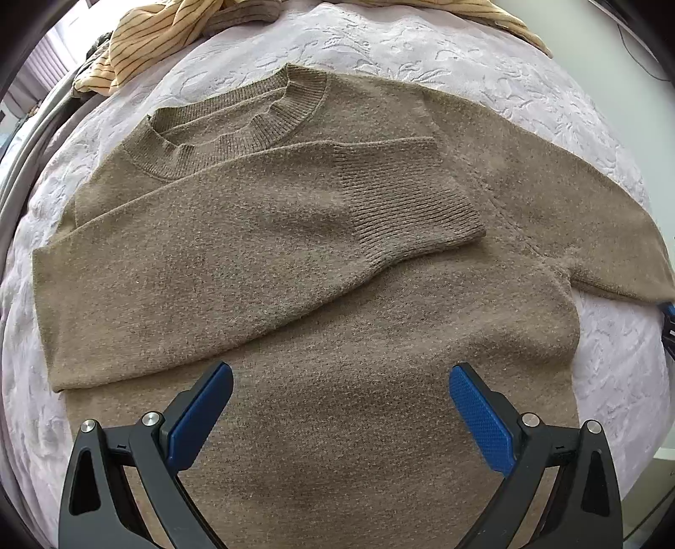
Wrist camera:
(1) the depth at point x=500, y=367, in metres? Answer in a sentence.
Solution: Measured from the camera, point x=500, y=367 is 0.117 metres away.
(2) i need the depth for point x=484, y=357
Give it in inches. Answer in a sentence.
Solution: The camera is separated from point x=484, y=357 by 4.6 inches.
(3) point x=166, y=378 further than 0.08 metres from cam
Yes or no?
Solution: Yes.
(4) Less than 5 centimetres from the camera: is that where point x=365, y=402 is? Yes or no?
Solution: No.
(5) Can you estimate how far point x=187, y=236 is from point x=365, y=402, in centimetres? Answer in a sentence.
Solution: As the crow flies, point x=365, y=402 to point x=187, y=236 is 13.9 centimetres.
